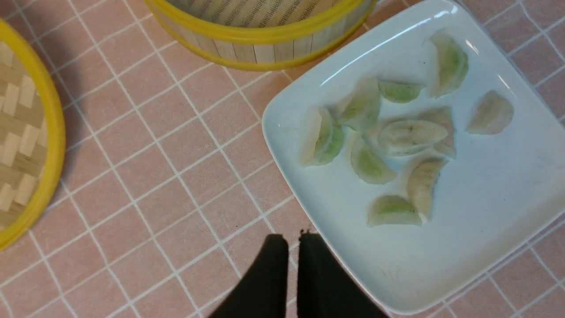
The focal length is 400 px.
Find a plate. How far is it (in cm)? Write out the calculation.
Pixel: (411, 263)
Opposite edges: (346, 46), (498, 260)
Size in the image = sqrt((498 - 346)**2 + (260 - 46)**2) = 262 px
Actual size ~ 23.6 cm
Distance from the camera = focal length * actual size / size in the image = 400 * 23.6 / 262 = 36.0 cm
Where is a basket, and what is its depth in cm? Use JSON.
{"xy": [258, 34], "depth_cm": 33.1}
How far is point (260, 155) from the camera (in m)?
0.382
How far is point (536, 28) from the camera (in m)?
0.403
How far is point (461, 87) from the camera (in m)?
0.384
